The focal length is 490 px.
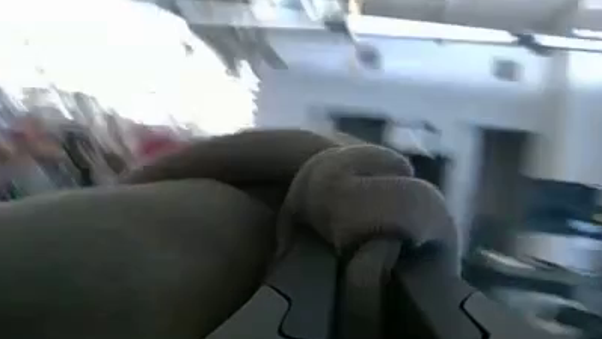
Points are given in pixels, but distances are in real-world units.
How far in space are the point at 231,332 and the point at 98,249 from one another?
8.0 cm

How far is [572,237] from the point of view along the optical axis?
268.4 centimetres

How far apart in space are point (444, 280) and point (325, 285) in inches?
0.74

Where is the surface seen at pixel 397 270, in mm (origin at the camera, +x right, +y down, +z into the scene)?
(16, 17, 81)

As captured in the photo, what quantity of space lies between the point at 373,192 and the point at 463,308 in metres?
0.031

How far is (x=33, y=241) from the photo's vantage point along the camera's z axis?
0.432 ft

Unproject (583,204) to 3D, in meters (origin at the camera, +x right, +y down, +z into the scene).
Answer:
(1.540, 0.189, 2.661)

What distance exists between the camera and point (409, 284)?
0.076m

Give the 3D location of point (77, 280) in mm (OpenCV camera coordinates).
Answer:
(-56, 28, 122)

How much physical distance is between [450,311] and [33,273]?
106 millimetres

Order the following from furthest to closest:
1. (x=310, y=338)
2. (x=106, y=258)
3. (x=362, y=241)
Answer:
(x=106, y=258)
(x=362, y=241)
(x=310, y=338)

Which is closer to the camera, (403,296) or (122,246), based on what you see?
(403,296)

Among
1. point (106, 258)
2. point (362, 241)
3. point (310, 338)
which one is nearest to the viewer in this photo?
point (310, 338)

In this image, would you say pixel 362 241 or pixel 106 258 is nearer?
pixel 362 241

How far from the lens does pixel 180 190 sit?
0.146 metres

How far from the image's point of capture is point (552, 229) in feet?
8.937

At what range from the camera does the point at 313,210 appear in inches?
3.86

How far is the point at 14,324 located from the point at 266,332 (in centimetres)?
8.6

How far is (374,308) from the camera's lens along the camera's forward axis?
0.084 metres

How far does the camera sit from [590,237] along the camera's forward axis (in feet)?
8.688

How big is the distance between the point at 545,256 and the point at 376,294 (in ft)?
9.885

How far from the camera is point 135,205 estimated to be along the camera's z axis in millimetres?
141

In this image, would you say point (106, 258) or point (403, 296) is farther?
point (106, 258)
